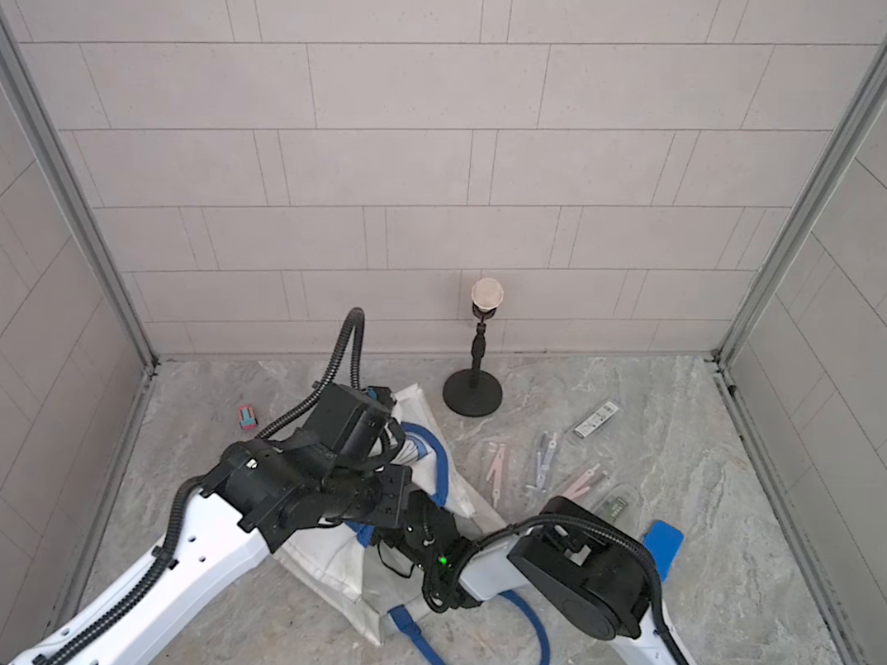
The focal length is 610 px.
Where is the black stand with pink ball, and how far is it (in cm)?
(475, 391), 115.2 cm
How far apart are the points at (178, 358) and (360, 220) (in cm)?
48.0
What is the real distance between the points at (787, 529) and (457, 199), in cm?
76.6
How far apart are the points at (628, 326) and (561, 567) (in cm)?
74.3
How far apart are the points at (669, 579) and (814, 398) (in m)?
0.40
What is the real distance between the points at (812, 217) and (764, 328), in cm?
23.6
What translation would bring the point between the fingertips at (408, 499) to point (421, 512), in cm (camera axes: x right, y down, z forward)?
1.7, 2.5, 5.3
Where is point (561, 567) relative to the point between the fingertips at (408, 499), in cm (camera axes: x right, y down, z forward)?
15.1, 4.7, -12.9
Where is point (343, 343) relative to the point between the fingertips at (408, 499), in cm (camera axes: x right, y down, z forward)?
-5.8, -16.9, -17.7
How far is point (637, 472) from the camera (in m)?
1.05
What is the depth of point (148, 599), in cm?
42.3
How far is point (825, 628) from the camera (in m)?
0.88
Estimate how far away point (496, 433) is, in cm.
110.5
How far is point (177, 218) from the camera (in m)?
1.02
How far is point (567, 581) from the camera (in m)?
0.59
